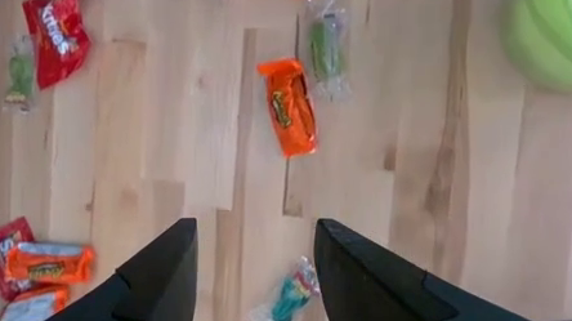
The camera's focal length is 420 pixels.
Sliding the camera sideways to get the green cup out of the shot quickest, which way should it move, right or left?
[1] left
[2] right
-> 1
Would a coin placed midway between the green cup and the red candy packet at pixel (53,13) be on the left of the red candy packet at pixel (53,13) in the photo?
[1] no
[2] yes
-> 1
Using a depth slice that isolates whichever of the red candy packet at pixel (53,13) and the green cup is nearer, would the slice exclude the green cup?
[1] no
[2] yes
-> 1
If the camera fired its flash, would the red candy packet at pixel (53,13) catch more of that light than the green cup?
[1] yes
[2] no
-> 2
